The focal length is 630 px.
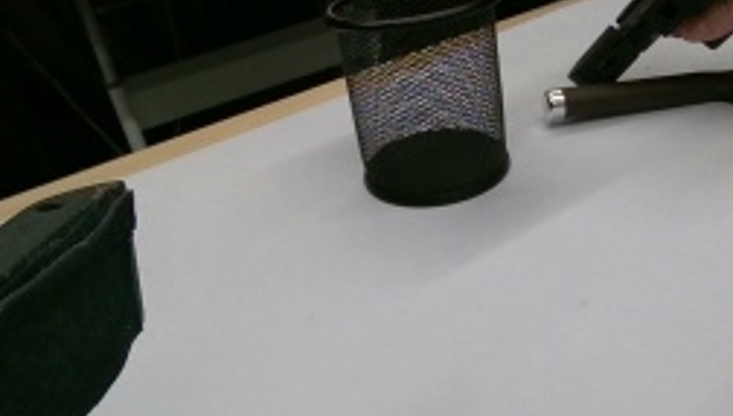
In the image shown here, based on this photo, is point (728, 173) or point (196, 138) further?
point (196, 138)

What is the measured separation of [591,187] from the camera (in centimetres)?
31.4

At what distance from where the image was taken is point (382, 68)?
0.298 metres

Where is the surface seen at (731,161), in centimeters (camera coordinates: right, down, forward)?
(18.7, -2.4, 31.3)

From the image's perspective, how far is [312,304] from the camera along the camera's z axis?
27.2 centimetres

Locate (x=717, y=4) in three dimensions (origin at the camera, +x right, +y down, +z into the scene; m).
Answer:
(0.184, -0.107, 0.318)

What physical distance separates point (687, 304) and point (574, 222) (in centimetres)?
7.0

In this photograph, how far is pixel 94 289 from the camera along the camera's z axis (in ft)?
0.266

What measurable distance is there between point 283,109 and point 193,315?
27.5cm

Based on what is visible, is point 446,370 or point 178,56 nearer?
point 446,370

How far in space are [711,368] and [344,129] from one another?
28.7 centimetres

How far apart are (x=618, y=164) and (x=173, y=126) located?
5.158 ft

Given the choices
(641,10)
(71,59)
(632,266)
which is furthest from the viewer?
(71,59)

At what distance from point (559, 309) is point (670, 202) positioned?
0.314ft

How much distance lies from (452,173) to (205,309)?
136mm

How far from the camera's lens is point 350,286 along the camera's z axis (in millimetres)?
278

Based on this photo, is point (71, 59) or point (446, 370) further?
point (71, 59)

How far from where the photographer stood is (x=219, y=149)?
44.3 centimetres

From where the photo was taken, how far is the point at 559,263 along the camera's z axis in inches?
10.46

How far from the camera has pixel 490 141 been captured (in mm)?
321

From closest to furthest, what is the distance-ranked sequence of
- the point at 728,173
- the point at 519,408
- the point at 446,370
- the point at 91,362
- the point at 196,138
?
1. the point at 91,362
2. the point at 519,408
3. the point at 446,370
4. the point at 728,173
5. the point at 196,138

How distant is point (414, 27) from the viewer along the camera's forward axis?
280 millimetres

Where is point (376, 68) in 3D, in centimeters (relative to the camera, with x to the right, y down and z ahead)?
(0.5, -6.6, 29.9)
